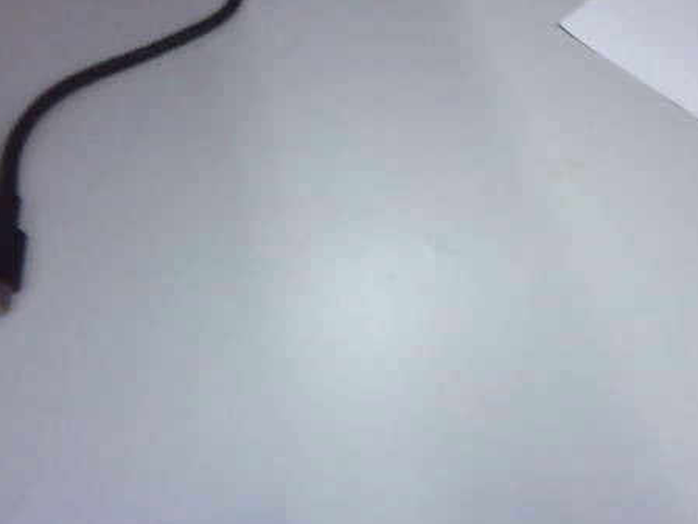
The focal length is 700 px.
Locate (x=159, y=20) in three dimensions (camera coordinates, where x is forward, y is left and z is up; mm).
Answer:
(255, 66, 84)

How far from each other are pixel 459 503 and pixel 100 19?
7.70 inches

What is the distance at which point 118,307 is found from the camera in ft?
0.61

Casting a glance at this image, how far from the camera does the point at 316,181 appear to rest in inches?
8.90

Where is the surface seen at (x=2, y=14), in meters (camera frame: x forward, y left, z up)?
(0.240, 0.111, 0.079)

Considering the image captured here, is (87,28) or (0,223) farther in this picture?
(87,28)

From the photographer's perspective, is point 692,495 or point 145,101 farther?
point 145,101

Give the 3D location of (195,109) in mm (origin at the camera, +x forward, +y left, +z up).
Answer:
(233, 49, 49)

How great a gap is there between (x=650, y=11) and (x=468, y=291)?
0.712 ft

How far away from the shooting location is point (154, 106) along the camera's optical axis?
0.754 ft

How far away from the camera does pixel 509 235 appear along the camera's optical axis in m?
0.23

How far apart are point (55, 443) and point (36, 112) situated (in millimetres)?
103

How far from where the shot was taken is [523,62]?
292mm

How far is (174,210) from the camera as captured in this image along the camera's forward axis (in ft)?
0.68

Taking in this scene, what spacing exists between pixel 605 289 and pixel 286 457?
0.391ft

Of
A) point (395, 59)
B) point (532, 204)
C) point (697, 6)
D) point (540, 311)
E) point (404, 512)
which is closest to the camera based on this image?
point (404, 512)

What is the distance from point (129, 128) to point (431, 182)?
96 mm

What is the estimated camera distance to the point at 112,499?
15.6 centimetres

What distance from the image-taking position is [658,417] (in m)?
0.20

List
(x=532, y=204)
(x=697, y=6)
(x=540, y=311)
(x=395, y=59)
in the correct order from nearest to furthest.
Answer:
(x=540, y=311) < (x=532, y=204) < (x=395, y=59) < (x=697, y=6)

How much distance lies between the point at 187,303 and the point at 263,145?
6.5cm

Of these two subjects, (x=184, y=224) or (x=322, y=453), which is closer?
(x=322, y=453)

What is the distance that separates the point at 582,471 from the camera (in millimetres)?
183
